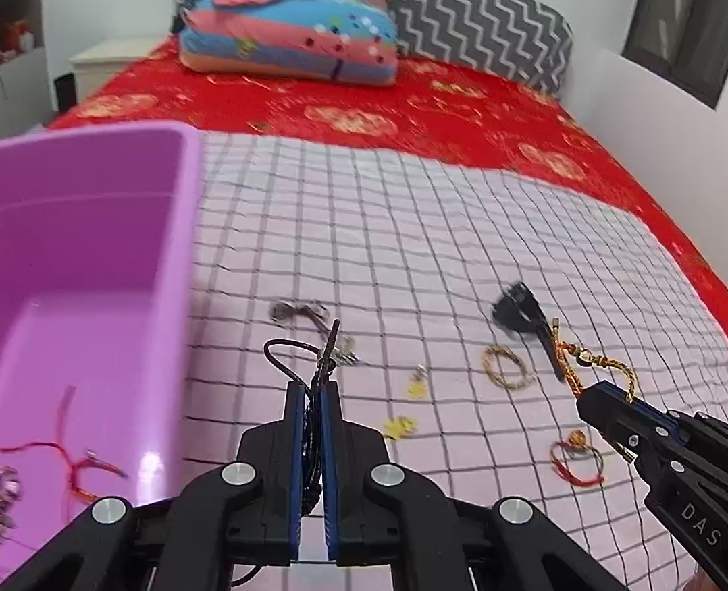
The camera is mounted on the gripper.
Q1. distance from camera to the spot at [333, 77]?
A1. ~107.9 cm.

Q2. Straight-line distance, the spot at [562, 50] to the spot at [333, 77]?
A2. ~130.9 cm.

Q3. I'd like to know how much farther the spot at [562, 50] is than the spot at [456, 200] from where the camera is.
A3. ~87.5 cm.

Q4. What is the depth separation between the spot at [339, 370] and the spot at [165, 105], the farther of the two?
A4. ~40.8 cm.

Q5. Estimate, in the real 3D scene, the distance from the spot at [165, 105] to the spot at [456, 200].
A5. ~68.5 cm.

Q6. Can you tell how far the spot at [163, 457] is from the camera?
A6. ~12.2 cm.

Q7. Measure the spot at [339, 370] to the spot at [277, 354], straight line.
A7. ~6.2 cm.

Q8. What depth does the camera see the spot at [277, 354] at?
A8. ~39.2 cm.

